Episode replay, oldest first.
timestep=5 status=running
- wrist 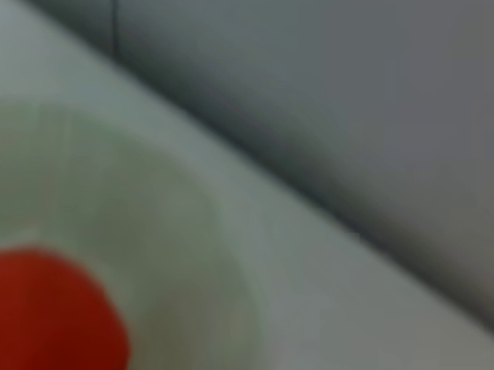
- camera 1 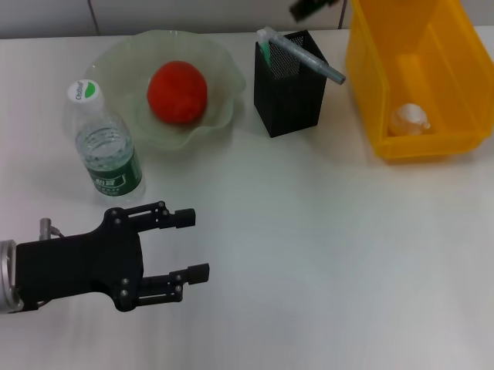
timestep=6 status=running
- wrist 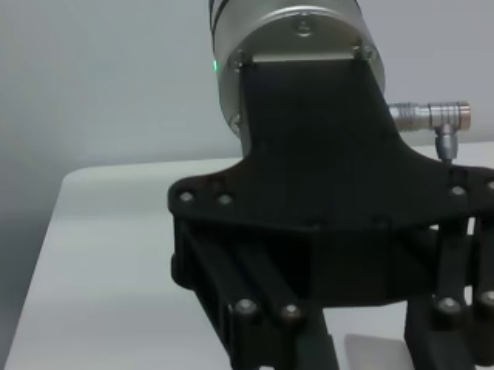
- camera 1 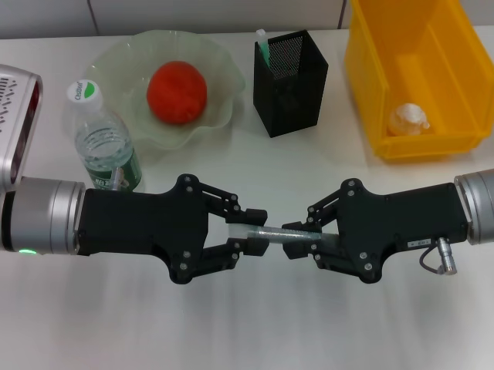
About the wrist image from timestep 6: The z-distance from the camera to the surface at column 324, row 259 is 26 centimetres.
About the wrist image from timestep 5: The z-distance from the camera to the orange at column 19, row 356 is 34 centimetres.
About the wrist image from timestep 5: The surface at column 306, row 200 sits 52 centimetres from the camera.
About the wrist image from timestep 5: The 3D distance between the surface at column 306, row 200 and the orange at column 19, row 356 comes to 22 centimetres.
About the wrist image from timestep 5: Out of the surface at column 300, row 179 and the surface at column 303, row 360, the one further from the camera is the surface at column 300, row 179.
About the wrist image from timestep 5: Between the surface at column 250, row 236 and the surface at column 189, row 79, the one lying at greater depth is the surface at column 189, row 79.
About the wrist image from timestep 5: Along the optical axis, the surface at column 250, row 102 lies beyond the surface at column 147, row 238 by 9 centimetres.
